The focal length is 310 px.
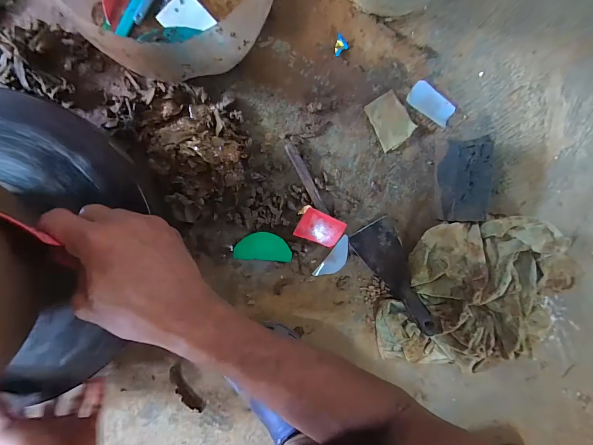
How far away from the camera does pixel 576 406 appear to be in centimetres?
54.6

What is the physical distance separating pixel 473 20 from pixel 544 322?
486 millimetres

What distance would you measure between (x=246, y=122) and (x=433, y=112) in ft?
0.95

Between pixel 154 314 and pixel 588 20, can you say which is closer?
pixel 154 314

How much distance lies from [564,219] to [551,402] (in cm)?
31.9

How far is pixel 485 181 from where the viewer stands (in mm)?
433

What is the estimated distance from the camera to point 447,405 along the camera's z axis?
1.679 feet

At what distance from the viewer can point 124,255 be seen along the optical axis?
216 millimetres

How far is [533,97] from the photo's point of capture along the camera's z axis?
0.51m

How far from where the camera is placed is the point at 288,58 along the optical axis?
44.5 centimetres

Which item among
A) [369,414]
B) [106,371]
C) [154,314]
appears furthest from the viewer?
[106,371]

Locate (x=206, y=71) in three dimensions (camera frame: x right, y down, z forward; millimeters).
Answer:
(-107, -179, 364)

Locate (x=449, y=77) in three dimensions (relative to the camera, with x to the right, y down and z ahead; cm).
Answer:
(24.3, -22.9, 48.6)

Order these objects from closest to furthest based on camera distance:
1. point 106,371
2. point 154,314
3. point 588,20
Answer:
point 154,314 → point 106,371 → point 588,20

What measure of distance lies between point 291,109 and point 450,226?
0.945ft

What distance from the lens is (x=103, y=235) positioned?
0.703 ft

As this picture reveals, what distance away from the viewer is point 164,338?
0.722 feet

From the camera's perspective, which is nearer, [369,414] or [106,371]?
[369,414]

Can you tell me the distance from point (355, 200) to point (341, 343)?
22.4 cm

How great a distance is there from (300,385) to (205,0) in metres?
0.47

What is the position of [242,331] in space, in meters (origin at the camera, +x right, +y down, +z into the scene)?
(-0.044, 0.088, 0.248)

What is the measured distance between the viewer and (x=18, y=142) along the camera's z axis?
322 mm

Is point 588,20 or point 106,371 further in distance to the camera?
point 588,20
